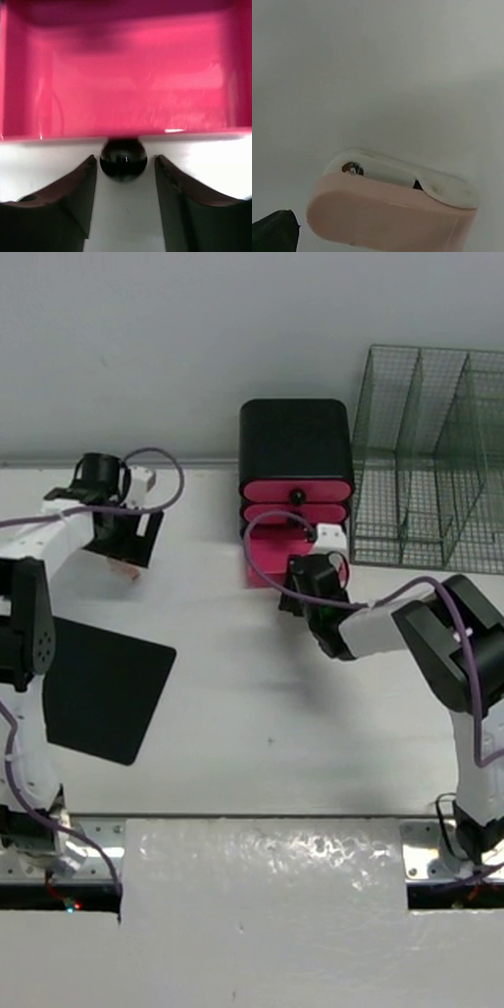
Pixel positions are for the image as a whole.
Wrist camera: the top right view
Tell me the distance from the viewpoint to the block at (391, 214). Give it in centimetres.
I'd say 16.0 cm.

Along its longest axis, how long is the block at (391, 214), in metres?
Around 0.060 m, longest side.

